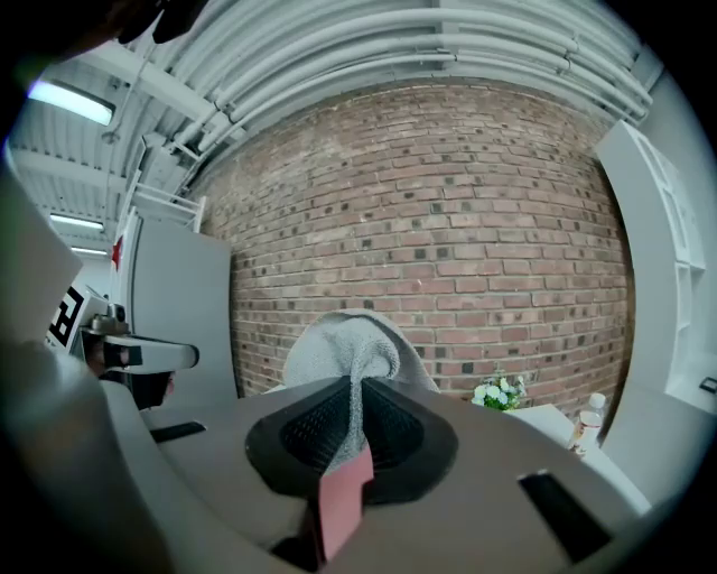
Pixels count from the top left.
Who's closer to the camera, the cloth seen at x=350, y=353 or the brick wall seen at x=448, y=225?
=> The cloth
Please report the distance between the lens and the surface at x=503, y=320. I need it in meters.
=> About 0.488 meters
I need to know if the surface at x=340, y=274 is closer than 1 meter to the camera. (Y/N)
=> Y
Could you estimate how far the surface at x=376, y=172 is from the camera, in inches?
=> About 25.2 inches
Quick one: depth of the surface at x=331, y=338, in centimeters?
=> About 12.2 centimeters
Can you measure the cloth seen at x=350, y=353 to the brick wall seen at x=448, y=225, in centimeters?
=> About 62.5 centimeters
